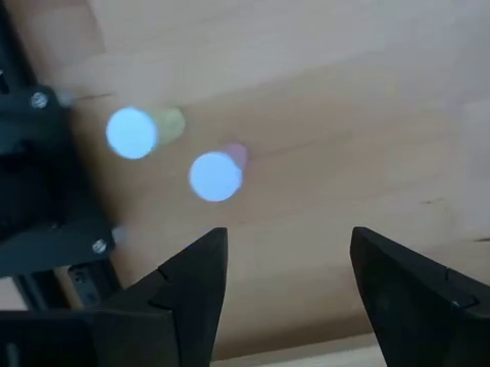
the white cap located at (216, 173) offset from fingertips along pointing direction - 2.9 inches
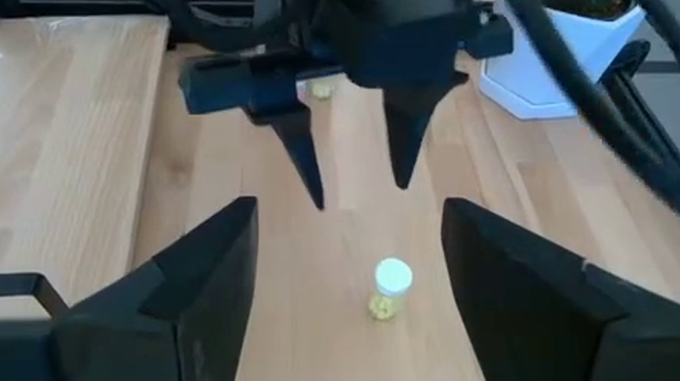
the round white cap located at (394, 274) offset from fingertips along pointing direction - 8.2 inches
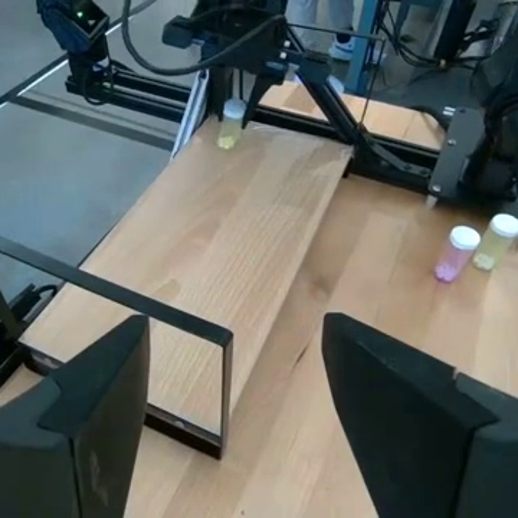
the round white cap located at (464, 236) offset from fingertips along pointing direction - 13.4 inches
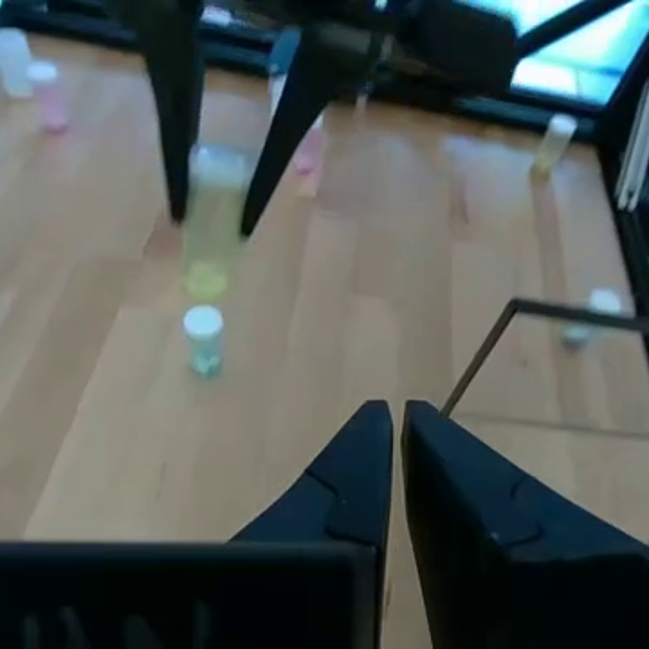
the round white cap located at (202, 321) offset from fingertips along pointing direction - 11.6 inches
